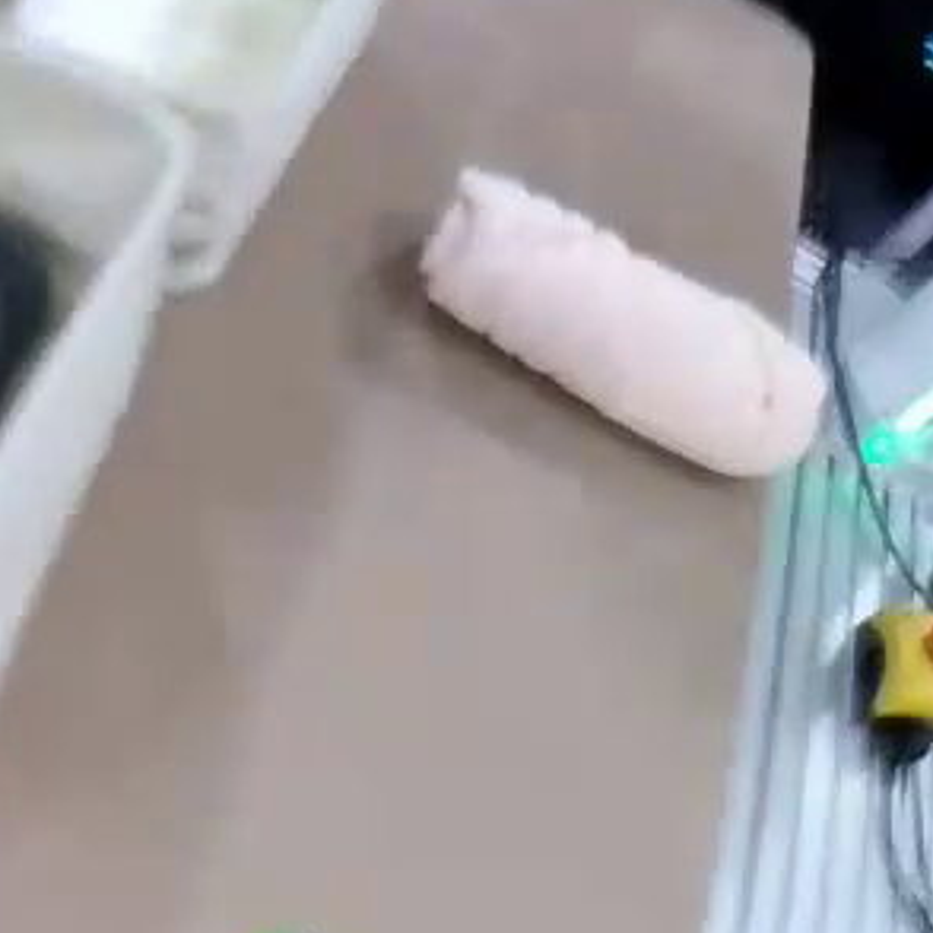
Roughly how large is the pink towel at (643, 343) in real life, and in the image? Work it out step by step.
Physical size ≈ 21.2 cm
Opposite edges: (438, 232), (812, 434)
Size in the image = √((812 − 438)² + (434 − 232)²) = 425 px
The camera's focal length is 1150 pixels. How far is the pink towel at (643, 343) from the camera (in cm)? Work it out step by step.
Distance = focal length × physical size / size in the image = 1150 × 21.2 / 425 = 57.4 cm
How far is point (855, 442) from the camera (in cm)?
92.1
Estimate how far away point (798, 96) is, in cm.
84.4
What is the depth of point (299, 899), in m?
0.412
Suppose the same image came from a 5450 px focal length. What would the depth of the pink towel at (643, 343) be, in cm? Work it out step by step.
Distance = focal length × physical size / size in the image = 5450 × 21.2 / 425 = 271.9 cm
